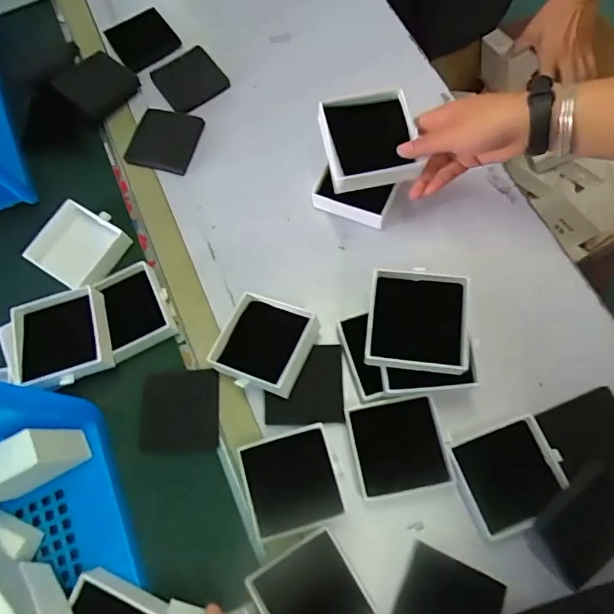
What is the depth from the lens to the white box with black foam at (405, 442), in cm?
46.5
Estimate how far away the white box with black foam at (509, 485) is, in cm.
44.9
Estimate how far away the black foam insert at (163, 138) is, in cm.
60.8
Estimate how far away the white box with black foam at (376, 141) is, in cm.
47.8
